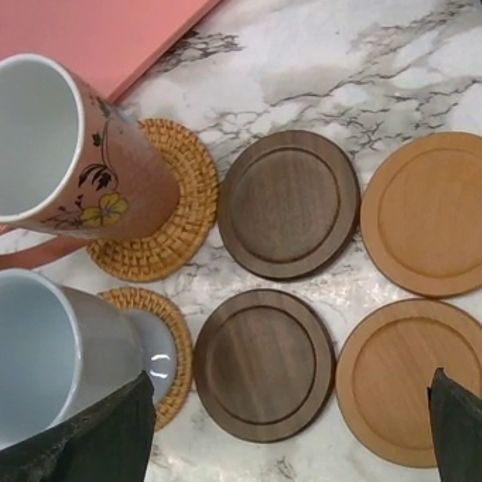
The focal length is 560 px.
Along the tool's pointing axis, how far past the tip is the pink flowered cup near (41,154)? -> Estimated 7 inches.
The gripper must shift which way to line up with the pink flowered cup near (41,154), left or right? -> Left.
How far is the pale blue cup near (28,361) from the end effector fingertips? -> Around 8 inches to the pale blue cup near (28,361).
